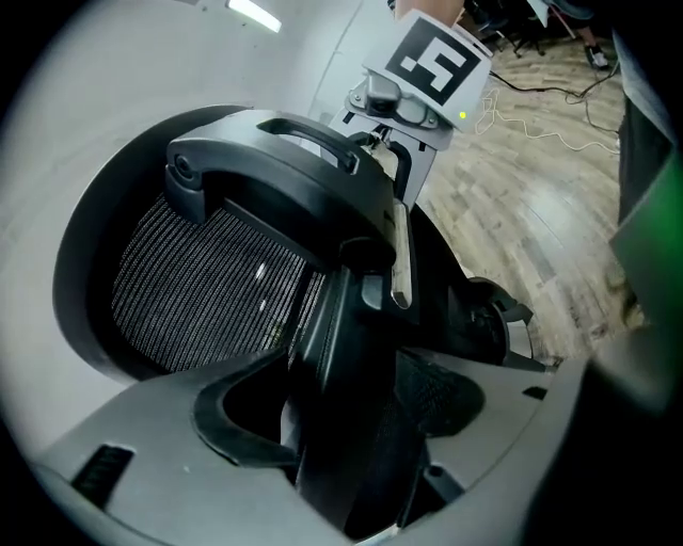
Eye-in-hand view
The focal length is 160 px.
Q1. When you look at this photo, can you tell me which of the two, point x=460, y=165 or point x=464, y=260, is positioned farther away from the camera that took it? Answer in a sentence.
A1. The more distant is point x=460, y=165.

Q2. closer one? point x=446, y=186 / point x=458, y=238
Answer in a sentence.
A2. Point x=458, y=238 is closest.

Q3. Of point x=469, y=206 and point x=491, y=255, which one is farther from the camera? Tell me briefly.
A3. Point x=469, y=206, by depth.

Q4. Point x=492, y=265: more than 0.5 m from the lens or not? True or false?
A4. True.

